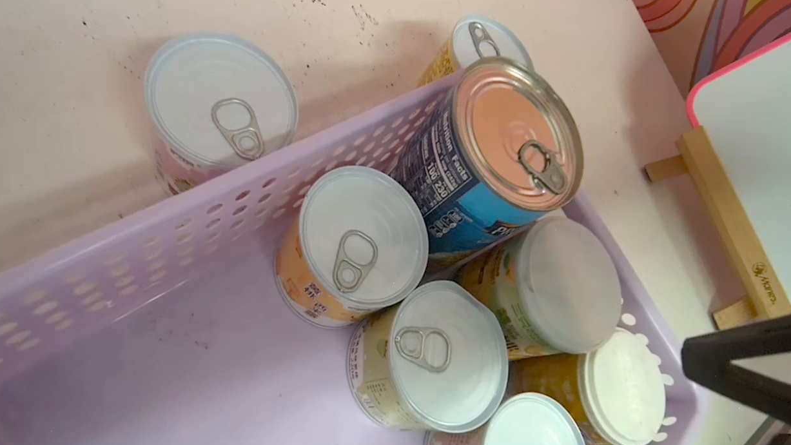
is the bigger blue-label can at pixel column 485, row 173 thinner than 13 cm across yep
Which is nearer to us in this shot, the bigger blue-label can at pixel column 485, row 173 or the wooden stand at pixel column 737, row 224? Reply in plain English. That's the bigger blue-label can.
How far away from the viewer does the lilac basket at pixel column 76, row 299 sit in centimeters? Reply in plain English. That's 18 cm.
